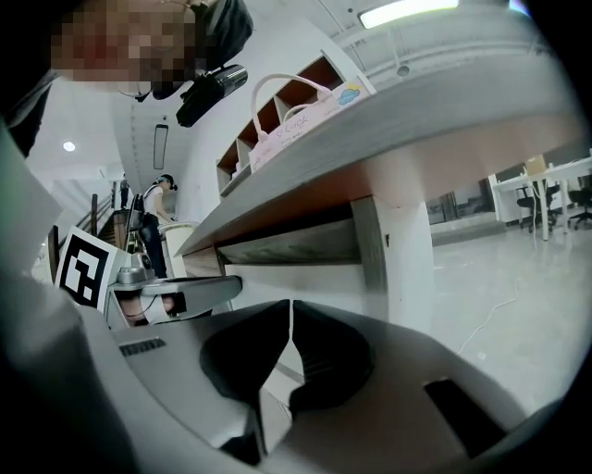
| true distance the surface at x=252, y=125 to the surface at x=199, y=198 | 149.7 centimetres |
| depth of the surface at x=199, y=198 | 163.3 centimetres |
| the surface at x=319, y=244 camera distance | 9.0 centimetres |
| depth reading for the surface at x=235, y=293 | 14.9 centimetres |
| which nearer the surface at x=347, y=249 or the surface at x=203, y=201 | The surface at x=347, y=249 |
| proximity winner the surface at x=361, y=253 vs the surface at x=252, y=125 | The surface at x=361, y=253 |
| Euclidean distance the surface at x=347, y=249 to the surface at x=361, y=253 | 1.6 centimetres |
